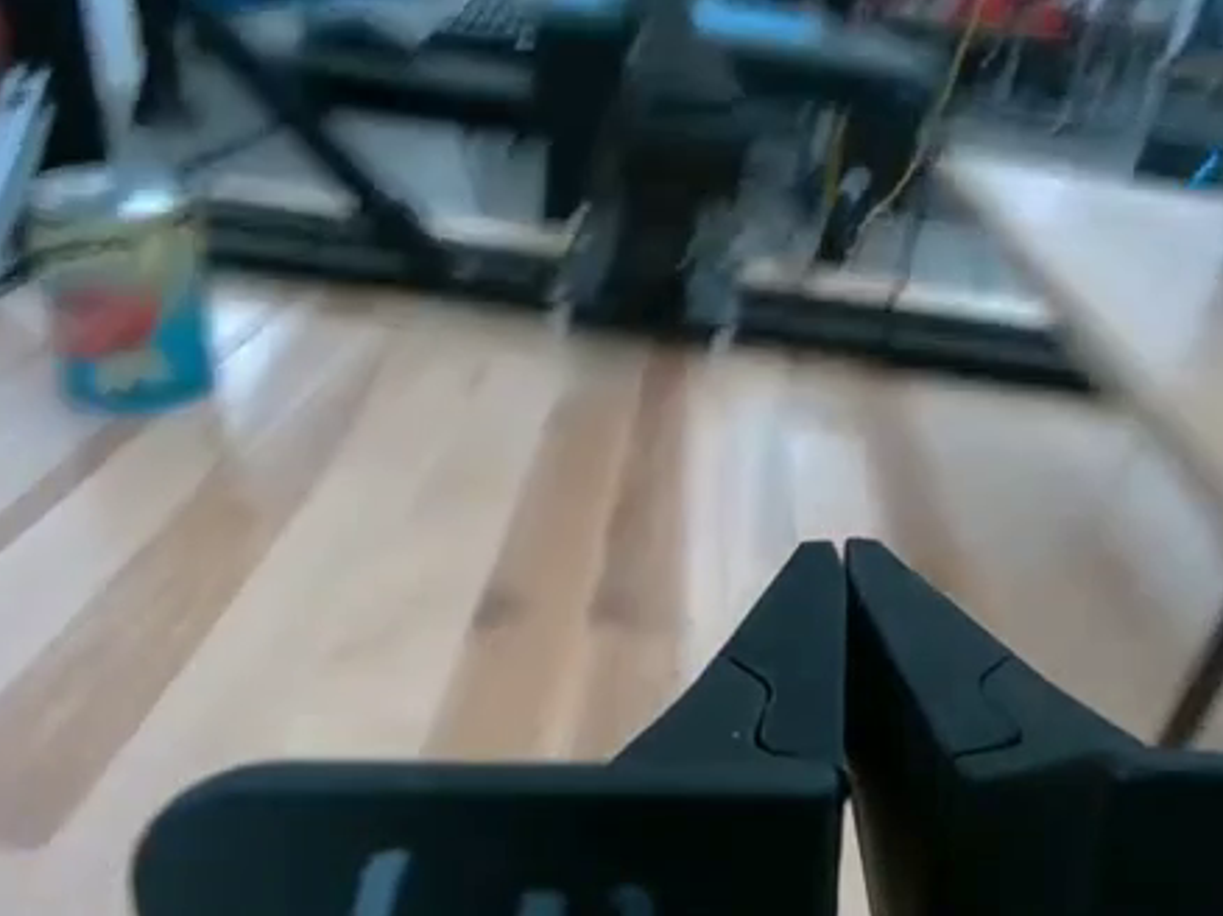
The picture puts the can at x=113, y=233 at a depth of 39.6 centimeters.
Based on the photo, the length of the can at x=113, y=233 is estimated at 11.3 centimeters.
